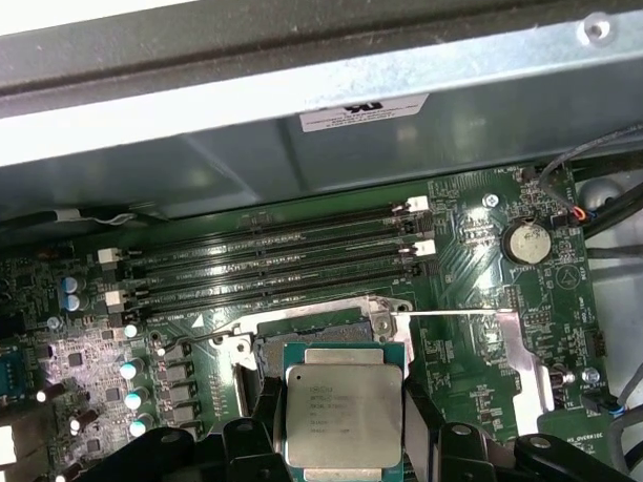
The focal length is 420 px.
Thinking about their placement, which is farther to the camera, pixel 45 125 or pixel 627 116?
pixel 627 116

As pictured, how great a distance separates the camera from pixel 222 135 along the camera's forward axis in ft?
0.336

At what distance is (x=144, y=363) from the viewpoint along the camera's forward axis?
21.2 centimetres

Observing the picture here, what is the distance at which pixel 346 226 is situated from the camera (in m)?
0.211

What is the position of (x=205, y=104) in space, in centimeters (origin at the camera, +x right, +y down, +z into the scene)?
(-1.7, -2.0, 6.2)

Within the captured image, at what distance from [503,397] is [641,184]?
5.27 inches

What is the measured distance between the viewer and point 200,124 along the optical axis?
0.062 metres

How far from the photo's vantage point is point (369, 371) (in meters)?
0.149

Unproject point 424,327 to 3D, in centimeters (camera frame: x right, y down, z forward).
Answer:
(5.2, 4.4, 21.0)

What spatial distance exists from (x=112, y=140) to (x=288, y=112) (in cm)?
2.7

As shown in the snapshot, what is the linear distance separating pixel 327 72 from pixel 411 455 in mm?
120

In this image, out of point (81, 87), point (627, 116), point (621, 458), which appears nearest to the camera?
point (81, 87)

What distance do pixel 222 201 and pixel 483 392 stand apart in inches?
6.36

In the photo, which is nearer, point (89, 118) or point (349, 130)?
point (89, 118)

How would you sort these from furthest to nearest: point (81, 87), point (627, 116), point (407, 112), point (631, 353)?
point (631, 353) → point (627, 116) → point (407, 112) → point (81, 87)

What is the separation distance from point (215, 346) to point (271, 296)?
3.8 cm

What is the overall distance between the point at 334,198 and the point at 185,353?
0.109m

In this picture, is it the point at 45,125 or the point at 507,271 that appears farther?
the point at 507,271

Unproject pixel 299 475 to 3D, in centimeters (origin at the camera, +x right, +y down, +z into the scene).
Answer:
(-0.8, 8.6, 15.0)

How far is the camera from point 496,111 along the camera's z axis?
120 mm

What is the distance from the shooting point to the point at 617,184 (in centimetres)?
22.6

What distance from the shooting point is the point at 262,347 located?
0.684 feet

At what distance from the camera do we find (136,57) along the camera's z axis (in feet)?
0.199
